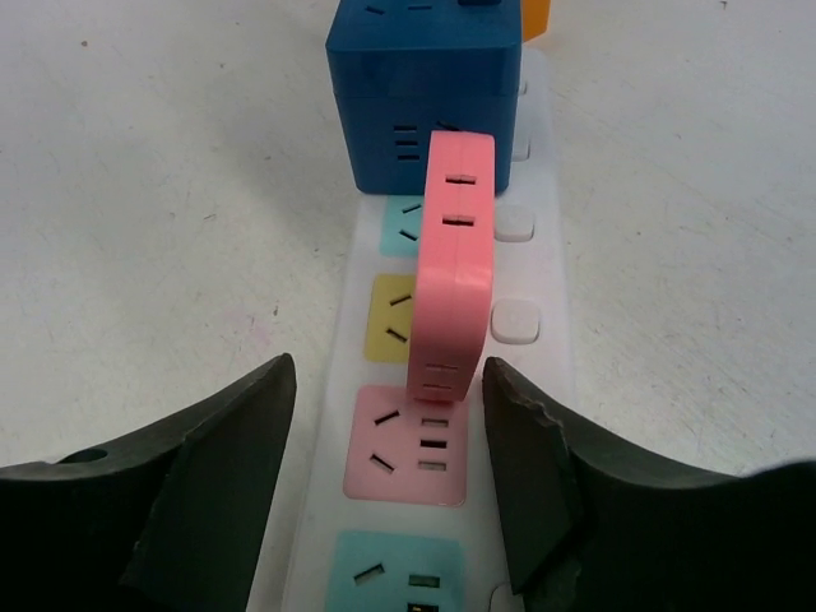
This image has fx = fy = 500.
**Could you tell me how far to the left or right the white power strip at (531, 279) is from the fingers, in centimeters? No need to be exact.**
For the white power strip at (531, 279): 5 centimeters right.

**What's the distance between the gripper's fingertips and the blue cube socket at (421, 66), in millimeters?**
91 millimeters from the fingertips.

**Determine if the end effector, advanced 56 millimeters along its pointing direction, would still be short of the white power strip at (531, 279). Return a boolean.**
False

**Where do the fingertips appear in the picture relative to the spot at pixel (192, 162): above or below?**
The fingertips appear below the spot at pixel (192, 162) in the picture.

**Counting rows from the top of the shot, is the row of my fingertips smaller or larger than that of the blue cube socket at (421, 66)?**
The row number is larger for the fingertips.

